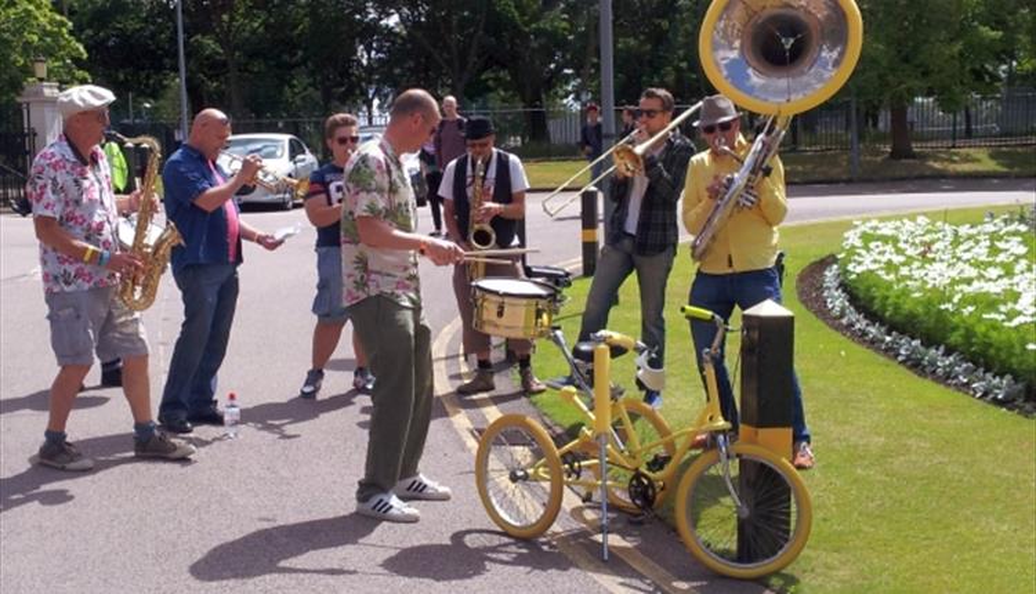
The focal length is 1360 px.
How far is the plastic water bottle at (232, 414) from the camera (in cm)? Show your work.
Endpoints: (231, 391), (231, 438)
True span ≈ 29.4 cm
Apparent span = 438 - 391 = 47 px
Depth = focal length · true span / apparent span = 1360 · 29.4 / 47 = 850.7 cm
